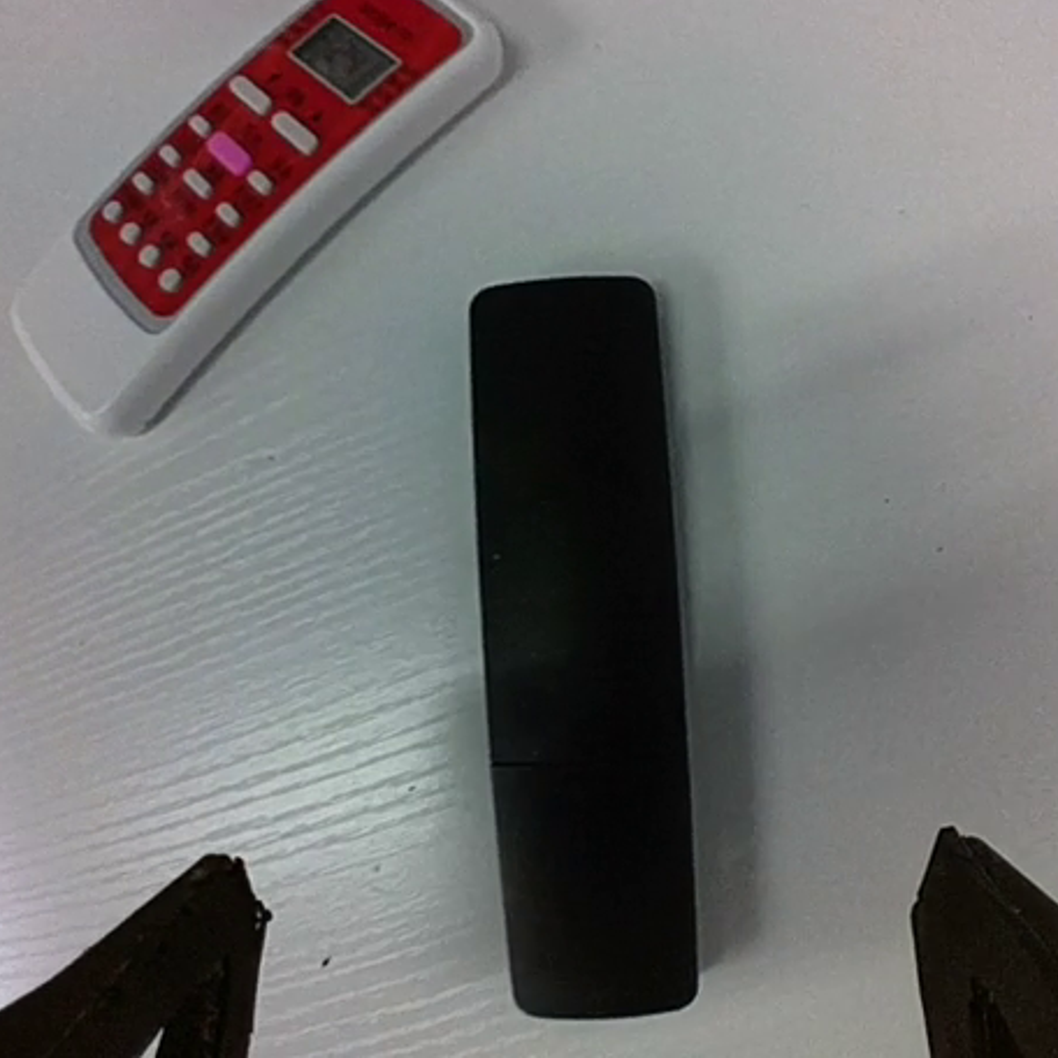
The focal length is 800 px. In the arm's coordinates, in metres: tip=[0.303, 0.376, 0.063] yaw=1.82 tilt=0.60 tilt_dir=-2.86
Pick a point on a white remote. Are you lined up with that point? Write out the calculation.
White remote: at (365, 73)
Going straight down, the gripper lands at: (590, 816)
Gap right in the image: about -0.049 m
Gap up in the image: about 0.159 m
Image right, in the arm's axes = (cos(yaw), sin(yaw)) = (cos(1.82), sin(1.82)) = (-0.247, 0.969)
Image up, in the arm's axes = (-sin(yaw), cos(yaw)) = (-0.969, -0.247)
Move = gap right * image right + gap up * image up = -0.049 * (-0.247, 0.969) + 0.159 * (-0.969, -0.247) = (-0.142, -0.087) m
Goal = tip + move = (0.303, 0.376) + (-0.142, -0.087) = (0.161, 0.289) m
Length of the move = sqrt((-0.142)^2 + (-0.087)^2) = 0.167 m
Lined up (within 0.02 m)? 0.167 >= 0.02, so no
